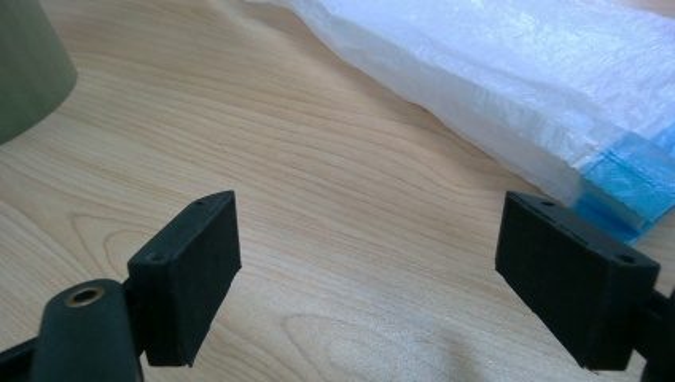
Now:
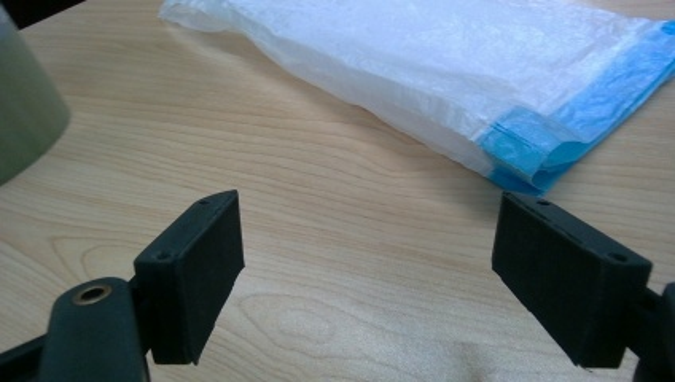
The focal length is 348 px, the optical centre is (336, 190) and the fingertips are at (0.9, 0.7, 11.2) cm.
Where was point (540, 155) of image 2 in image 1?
[668, 198]
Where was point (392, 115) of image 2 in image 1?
[464, 122]
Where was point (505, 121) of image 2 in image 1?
[619, 150]
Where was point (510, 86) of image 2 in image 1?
[595, 104]
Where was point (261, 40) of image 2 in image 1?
[313, 18]
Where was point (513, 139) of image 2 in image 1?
[630, 173]
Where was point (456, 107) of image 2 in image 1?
[556, 125]
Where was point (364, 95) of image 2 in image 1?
[432, 94]
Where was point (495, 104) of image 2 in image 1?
[604, 127]
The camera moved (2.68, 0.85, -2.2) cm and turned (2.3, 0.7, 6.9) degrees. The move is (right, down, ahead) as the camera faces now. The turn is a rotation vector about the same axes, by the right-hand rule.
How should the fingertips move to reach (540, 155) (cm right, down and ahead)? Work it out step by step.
Same point in image 1: (668, 198)
Lens distortion: small
With the camera's turn undone = (668, 198) rotated by (-2.3, -0.7, -6.9) degrees = (659, 173)
Shift in x = 659 - 540 = 119 px
Pixels from centre = 659 - 336 = 323 px
Depth = (focal length * move right - pixels from centre * move ahead) / shift = (348 * 2.68 - 323 * (-2.2)) / 119 = (932.64 - (-710.6)) / 119 = 1643.24 / 119 = 13.8 cm
Right of the camera = (x - centre x) * depth / focal length = (540 - 336) * 13.8 / 348 = 8.1 cm
Down from the camera = (y - centre y) * depth / focal length = (155 - 190) * 13.8 / 348 = -1.4 cm
From the fingertips = (right, down, depth) - fingertips = (8.1, -1.4, 13.8) - (0.9, 0.7, 11.2) = (7.2, -2.1, 2.6) cm
Between the fingers? no
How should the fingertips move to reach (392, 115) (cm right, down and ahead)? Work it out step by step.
Same point in image 1: (464, 122)
Lens distortion: small
With the camera's turn undone = (464, 122) rotated by (-2.3, -0.7, -6.9) degrees = (450, 122)
Shift in x = 450 - 392 = 58 px
Pixels from centre = 450 - 336 = 114 px
Depth = (focal length * move right - pixels from centre * move ahead) / shift = (348 * 2.68 - 114 * (-2.2)) / 58 = (932.64 - (-250.8)) / 58 = 1183.44 / 58 = 20.4 cm
Right of the camera = (x - centre x) * depth / focal length = (392 - 336) * 20.4 / 348 = 3.3 cm
Down from the camera = (y - centre y) * depth / focal length = (115 - 190) * 20.4 / 348 = -4.4 cm
From the fingertips = (right, down, depth) - fingertips = (3.3, -4.4, 20.4) - (0.9, 0.7, 11.2) = (2.4, -5.1, 9.2) cm
Between the fingers? no
